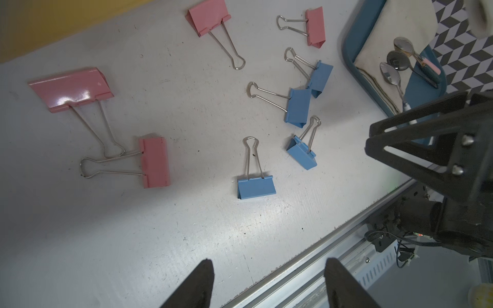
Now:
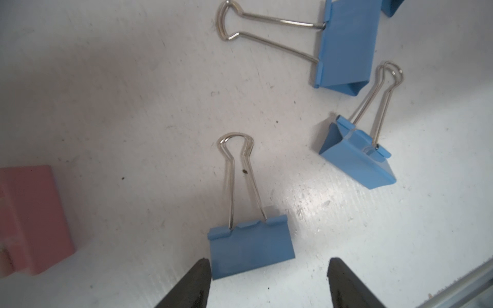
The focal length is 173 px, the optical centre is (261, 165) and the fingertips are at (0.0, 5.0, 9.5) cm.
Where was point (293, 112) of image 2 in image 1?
[276, 131]
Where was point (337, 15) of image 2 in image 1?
[295, 94]
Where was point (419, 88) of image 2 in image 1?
[328, 129]
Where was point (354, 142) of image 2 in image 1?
[301, 147]
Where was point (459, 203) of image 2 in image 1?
[346, 182]
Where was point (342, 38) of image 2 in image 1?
[297, 104]
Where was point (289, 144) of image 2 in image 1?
[273, 145]
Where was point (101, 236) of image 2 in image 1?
[184, 178]
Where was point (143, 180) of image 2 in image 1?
[207, 153]
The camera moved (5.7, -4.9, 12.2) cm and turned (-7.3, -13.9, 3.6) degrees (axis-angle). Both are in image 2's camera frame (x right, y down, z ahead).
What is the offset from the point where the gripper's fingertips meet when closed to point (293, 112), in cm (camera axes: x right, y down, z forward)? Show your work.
In image 1: (276, 131)
Lens distortion: small
With the camera's turn undone = (276, 131) rotated by (7.3, 13.9, -3.6) degrees = (318, 102)
Shift in x = 318 - 293 = 25 px
Pixels from centre = 318 - 261 = 57 px
Depth = (focal length * move right - pixels from centre * move ahead) / shift = (173 * 5.7 - 57 * 12.2) / 25 = (986.1 - 695.4) / 25 = 290.7 / 25 = 11.6 cm
Right of the camera ≈ 2.2 cm
Down from the camera ≈ -3.3 cm
Offset = (right, down, depth) - fingertips = (2.2, -3.3, 11.6) - (0.0, 5.0, 9.5) = (2.2, -8.3, 2.1) cm
Between the fingers? no
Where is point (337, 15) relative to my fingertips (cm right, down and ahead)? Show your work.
In image 1: (295, 94)
Lens distortion: small, but non-square pixels can throw off triangulation
Depth by eye ≈ 11.1 cm
Right of the camera ≈ 4.9 cm
Down from the camera ≈ -9.1 cm
Offset = (right, down, depth) - fingertips = (4.9, -9.1, 11.1) - (0.0, 5.0, 9.5) = (4.9, -14.1, 1.6) cm
Between the fingers? no
